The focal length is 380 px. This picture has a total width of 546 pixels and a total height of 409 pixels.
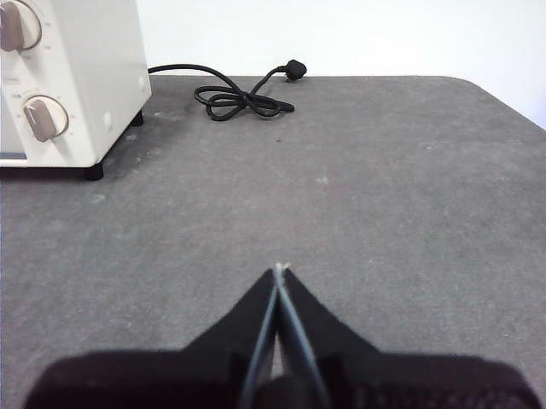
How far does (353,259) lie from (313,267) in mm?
35

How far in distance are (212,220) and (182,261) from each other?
57mm

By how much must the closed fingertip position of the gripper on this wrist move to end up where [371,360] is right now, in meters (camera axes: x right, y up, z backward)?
(0.013, 0.003, 0.077)

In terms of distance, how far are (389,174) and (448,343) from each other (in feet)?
0.720

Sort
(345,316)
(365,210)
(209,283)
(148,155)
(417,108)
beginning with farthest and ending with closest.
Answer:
(417,108), (148,155), (365,210), (209,283), (345,316)

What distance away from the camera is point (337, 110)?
59.1 cm

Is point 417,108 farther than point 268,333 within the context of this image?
Yes

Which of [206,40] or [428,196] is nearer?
[428,196]

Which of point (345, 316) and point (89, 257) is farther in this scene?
point (89, 257)

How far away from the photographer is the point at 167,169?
0.424m

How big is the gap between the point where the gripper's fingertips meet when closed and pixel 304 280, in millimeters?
161

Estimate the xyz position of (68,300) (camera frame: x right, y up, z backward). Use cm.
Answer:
(-14.6, -6.7, -26.8)

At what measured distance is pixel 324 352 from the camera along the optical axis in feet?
0.256

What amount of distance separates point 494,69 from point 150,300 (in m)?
0.750

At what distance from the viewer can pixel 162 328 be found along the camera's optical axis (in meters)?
0.252

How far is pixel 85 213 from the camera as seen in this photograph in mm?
351

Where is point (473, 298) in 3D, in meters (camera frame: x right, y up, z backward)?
(0.140, -0.069, -0.281)

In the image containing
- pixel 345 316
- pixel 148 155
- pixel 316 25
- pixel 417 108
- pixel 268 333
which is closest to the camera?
pixel 268 333

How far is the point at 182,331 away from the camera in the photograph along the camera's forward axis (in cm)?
25.0

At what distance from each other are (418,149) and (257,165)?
0.677 ft

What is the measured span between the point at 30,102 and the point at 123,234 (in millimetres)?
135

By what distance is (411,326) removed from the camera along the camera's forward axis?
25.9 centimetres

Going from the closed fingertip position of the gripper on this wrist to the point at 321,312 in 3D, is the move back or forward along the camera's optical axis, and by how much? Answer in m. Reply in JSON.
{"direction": "back", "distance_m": 0.037}

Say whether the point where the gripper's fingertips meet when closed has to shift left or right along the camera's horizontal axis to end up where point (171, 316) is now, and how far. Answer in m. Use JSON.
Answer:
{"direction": "left", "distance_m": 0.073}

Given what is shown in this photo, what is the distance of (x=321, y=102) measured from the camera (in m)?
0.618

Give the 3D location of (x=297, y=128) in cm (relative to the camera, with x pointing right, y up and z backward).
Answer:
(2.4, 10.4, -53.2)

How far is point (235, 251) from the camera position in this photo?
316 mm
